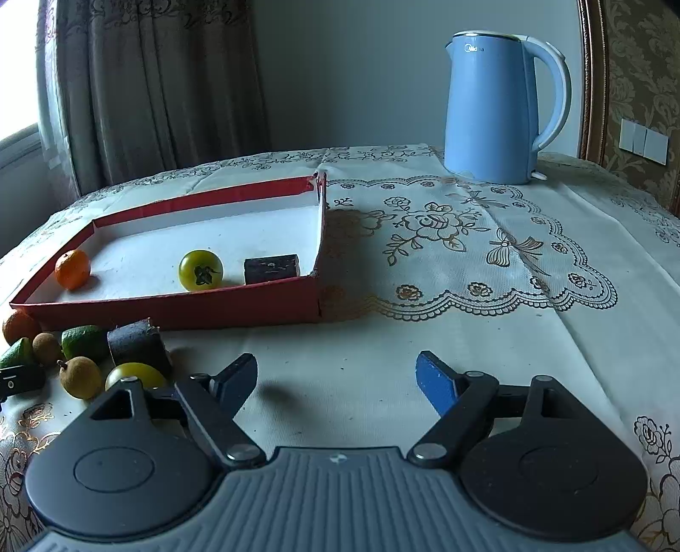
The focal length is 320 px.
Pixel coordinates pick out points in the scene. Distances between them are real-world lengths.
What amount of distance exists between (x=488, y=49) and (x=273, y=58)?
1.082 m

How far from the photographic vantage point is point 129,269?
27.0 centimetres

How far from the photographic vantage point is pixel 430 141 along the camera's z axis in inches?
40.64

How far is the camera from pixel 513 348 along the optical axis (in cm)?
16.4

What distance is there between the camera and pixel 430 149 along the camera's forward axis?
55.8cm

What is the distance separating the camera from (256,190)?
13.12 inches

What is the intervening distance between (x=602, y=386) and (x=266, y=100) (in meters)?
1.431

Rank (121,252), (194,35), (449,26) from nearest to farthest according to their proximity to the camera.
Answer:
1. (121,252)
2. (449,26)
3. (194,35)

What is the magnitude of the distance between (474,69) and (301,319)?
1.366ft

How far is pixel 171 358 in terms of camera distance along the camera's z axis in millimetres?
177

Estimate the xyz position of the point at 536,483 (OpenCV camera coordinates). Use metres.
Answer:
(0.036, 0.037, 0.041)

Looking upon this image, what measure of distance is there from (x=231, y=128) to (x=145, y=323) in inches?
48.18

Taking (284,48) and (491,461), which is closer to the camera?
(491,461)

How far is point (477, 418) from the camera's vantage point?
2.72 inches

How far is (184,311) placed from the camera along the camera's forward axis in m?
0.182

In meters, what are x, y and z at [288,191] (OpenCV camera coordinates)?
(-0.055, -0.100, 0.335)

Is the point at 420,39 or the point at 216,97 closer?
the point at 420,39

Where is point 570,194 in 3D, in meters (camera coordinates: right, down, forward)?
(0.348, -0.134, 0.371)

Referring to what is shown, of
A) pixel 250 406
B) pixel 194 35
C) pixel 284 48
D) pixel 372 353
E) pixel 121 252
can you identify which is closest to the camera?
pixel 250 406

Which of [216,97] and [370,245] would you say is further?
[216,97]

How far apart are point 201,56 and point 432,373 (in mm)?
1340

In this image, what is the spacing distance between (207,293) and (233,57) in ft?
4.280

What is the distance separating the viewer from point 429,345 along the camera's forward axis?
0.176 m
